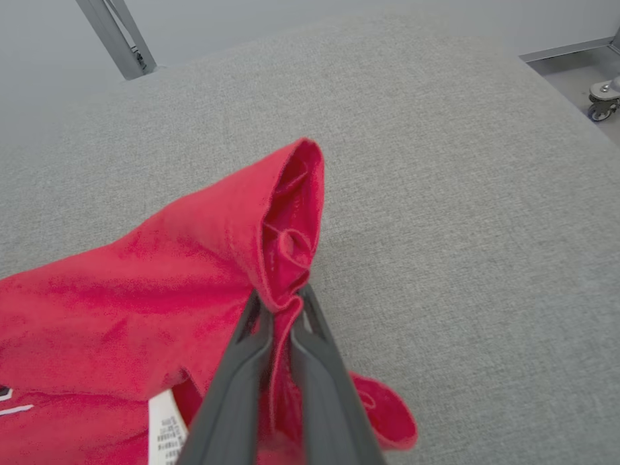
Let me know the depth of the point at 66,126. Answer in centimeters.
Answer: Roughly 30 centimeters from the viewpoint.
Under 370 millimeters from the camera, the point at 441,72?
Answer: yes
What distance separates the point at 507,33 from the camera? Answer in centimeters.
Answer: About 70 centimeters.
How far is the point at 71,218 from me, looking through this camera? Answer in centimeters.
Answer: Approximately 22 centimeters.
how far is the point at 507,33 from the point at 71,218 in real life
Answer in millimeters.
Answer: They're about 842 millimeters apart.
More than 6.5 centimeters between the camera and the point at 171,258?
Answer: yes
